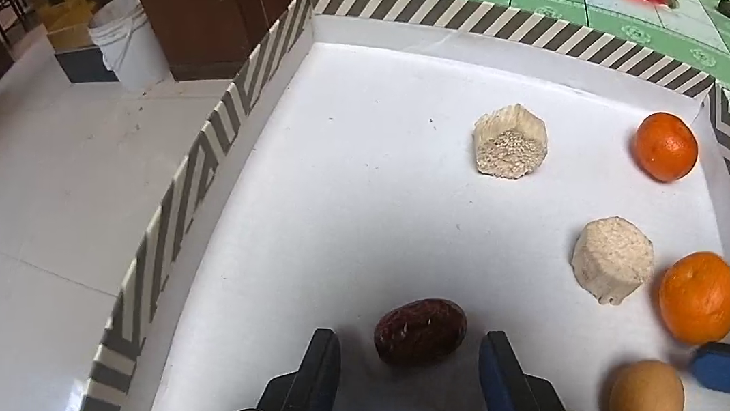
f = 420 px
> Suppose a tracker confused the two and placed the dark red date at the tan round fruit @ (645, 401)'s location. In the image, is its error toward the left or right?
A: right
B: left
A
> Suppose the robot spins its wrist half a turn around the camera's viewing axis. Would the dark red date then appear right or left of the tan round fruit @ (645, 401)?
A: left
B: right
B
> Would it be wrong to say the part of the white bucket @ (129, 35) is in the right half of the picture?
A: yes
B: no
A
